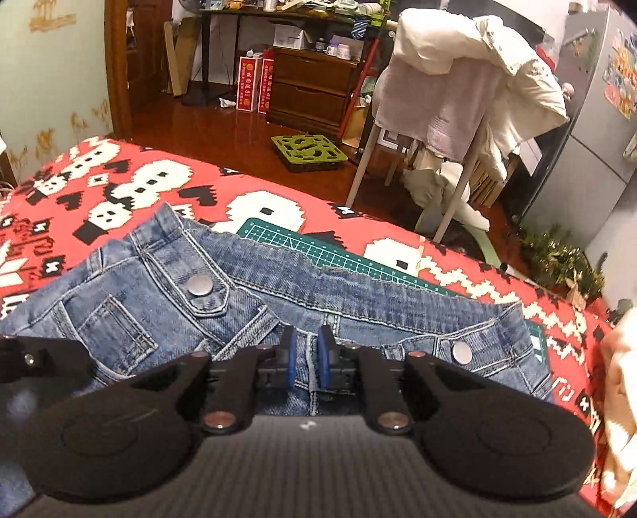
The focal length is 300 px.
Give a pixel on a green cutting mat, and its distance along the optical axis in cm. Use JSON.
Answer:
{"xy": [319, 247], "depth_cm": 24.0}

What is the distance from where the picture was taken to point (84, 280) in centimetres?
16.6

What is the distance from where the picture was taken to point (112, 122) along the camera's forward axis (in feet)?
4.079

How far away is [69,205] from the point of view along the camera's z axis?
9.02 inches

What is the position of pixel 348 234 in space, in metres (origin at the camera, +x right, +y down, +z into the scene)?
(0.037, -0.025, 0.264)

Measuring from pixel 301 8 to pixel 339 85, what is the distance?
50.6 cm

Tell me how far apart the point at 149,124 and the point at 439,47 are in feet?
5.491

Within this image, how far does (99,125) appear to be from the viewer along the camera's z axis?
1.171 m

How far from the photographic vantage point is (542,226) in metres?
1.199

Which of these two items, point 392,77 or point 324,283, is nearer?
point 324,283

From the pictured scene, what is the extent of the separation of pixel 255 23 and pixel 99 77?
3.813 feet

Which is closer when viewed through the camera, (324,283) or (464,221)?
(324,283)

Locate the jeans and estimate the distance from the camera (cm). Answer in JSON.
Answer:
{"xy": [139, 295], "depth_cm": 16.8}

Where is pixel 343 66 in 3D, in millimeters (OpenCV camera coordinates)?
(190, -1021, 1304)

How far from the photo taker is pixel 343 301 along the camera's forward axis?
0.196 meters

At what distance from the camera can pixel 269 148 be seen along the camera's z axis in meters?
1.426

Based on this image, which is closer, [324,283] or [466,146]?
[324,283]

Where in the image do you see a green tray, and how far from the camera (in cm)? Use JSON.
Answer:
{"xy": [309, 150], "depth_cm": 133.4}

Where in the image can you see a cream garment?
(621, 379)

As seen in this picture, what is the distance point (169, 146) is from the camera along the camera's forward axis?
1337mm

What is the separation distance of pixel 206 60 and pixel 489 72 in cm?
188.5
